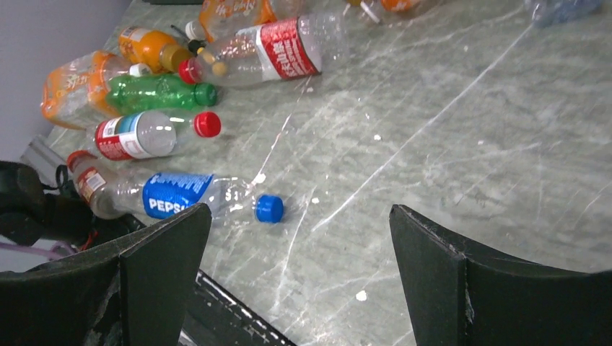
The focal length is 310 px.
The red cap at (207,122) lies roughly 27.2 cm from the fingertips.
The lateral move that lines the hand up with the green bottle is 23.6 cm left.
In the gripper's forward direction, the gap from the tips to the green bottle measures 27.9 cm.
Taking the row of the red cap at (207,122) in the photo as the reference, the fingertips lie below it.
